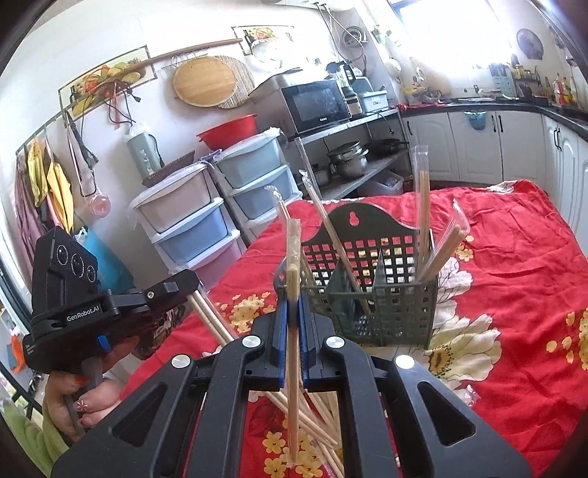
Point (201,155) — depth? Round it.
~110 cm

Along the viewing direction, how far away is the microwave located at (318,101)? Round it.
~103 cm

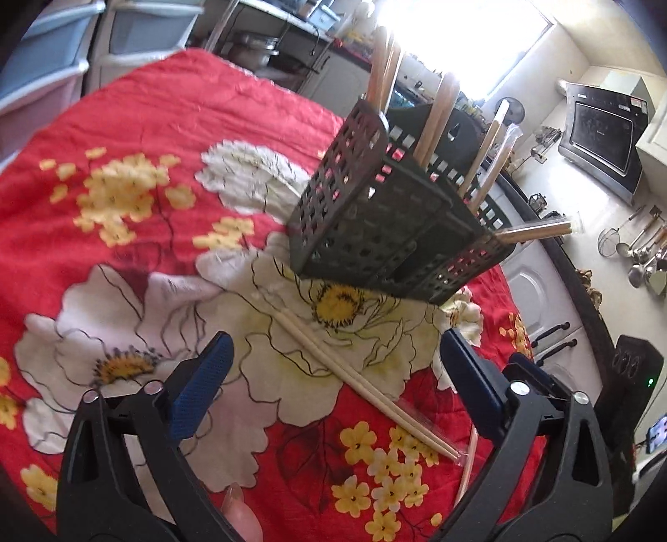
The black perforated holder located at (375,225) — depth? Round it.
~16 cm

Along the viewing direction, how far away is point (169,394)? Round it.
~6 cm

